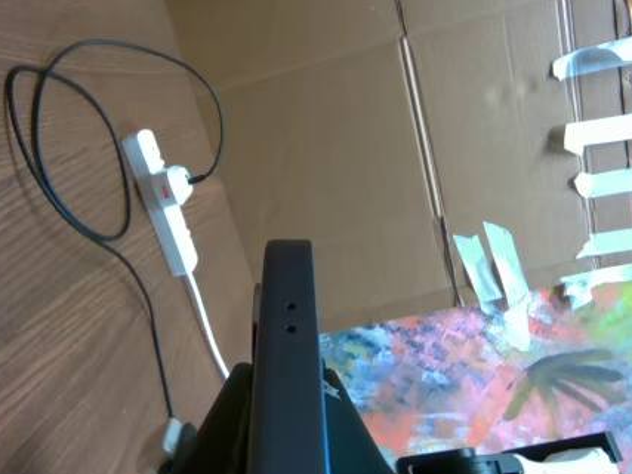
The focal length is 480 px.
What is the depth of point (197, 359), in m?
0.696
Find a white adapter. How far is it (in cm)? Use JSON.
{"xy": [165, 185], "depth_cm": 62.6}
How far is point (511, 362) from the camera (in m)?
1.122
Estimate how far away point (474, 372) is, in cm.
113.6
